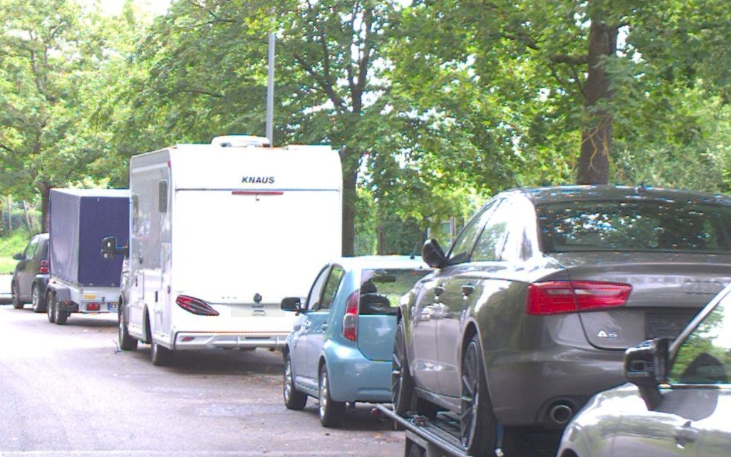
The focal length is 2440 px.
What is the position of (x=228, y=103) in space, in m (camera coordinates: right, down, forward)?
(-2.46, -2.22, 43.70)

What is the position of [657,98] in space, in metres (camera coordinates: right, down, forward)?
(4.07, -1.81, 34.47)

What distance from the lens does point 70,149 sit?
58736mm

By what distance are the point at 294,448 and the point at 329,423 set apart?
2.96m

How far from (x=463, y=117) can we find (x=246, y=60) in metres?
3.87

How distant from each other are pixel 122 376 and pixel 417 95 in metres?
12.3

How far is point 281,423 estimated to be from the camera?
2212 centimetres

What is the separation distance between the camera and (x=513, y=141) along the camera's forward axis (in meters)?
42.2

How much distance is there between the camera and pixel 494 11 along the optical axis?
3461 cm

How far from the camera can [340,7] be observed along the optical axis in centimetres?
4063

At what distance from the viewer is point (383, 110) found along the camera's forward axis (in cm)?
4342

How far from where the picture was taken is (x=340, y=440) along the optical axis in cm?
2011

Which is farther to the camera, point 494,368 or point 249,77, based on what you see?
point 249,77

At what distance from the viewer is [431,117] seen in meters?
41.6

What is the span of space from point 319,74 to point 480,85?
8.46 meters

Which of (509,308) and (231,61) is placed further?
(231,61)

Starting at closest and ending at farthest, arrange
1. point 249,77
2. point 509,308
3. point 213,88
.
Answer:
point 509,308, point 249,77, point 213,88

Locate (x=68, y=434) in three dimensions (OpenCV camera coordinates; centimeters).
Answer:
(-251, 172, 2045)

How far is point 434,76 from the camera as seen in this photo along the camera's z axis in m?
35.3

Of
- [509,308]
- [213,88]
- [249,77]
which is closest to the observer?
[509,308]

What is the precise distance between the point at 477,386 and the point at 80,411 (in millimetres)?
10638

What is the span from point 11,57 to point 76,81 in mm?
2843
